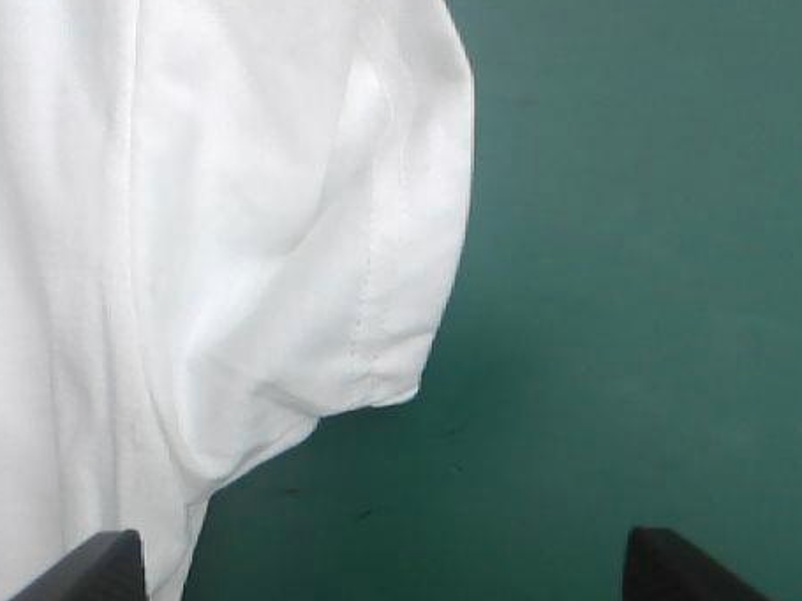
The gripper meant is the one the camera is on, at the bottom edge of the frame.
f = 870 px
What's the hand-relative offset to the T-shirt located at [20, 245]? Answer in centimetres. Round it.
left: 8 cm / up: 3 cm / forward: 9 cm

